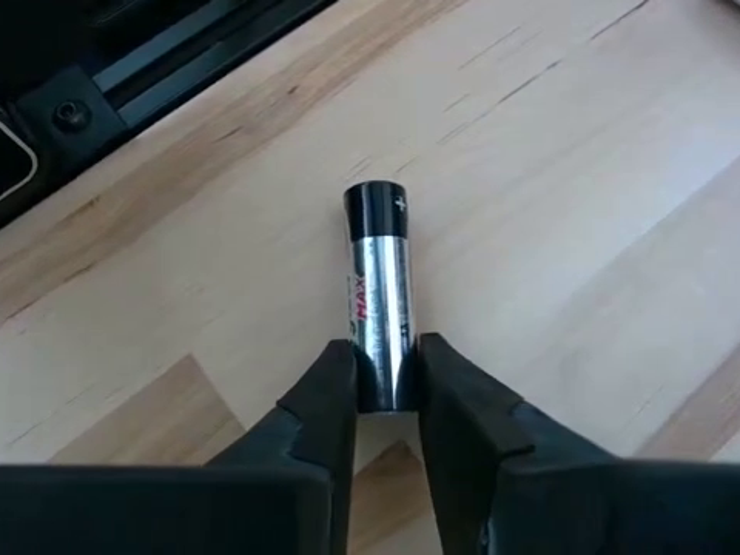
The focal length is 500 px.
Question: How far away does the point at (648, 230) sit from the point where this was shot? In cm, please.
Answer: 11.0 centimetres

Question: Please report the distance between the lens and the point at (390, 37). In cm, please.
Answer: 11.2 centimetres

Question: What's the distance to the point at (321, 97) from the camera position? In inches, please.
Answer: 4.2 inches

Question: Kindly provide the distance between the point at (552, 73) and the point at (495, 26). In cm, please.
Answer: 1.7 centimetres

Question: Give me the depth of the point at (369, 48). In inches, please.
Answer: 4.3 inches

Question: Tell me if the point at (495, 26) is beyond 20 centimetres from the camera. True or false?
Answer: false

